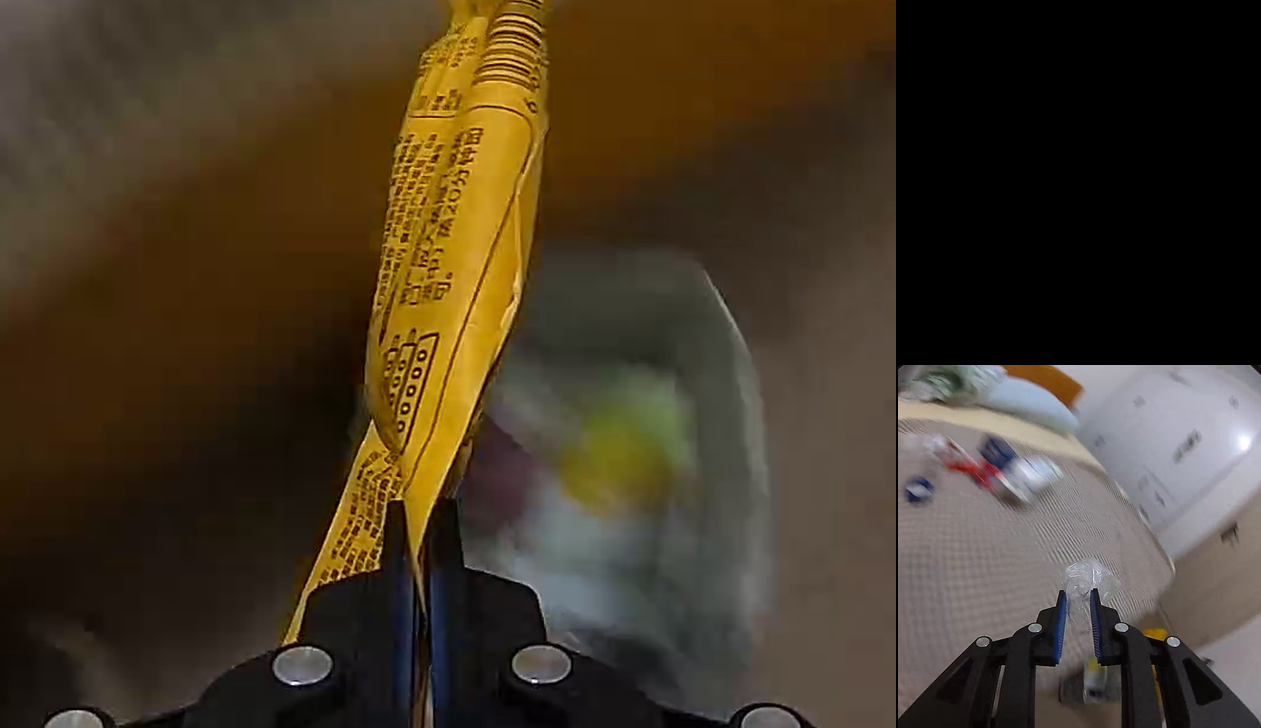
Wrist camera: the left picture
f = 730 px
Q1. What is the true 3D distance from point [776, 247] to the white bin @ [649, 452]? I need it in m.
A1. They're about 0.258 metres apart.

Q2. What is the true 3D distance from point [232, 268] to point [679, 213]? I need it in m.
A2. They're about 0.437 metres apart.

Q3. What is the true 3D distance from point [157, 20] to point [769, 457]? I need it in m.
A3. They're about 0.528 metres apart.

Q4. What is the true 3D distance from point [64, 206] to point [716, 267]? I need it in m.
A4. They're about 0.529 metres apart.

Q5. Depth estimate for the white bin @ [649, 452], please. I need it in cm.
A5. 48.7 centimetres, roughly.

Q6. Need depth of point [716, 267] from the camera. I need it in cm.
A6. Close to 60.6 centimetres.

